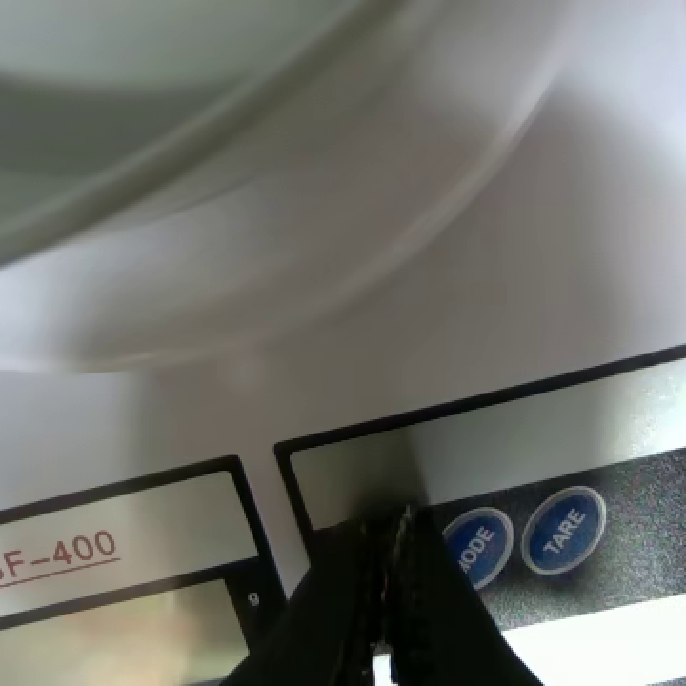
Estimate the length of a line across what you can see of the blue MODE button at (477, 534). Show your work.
Actual span ≈ 1.1 cm
Opposite edges: (463, 515), (502, 567)
Apparent span = √((502 - 463)² + (567 - 515)²) = 65 px
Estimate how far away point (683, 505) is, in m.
0.094
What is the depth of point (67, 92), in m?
0.086
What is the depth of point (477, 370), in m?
0.091
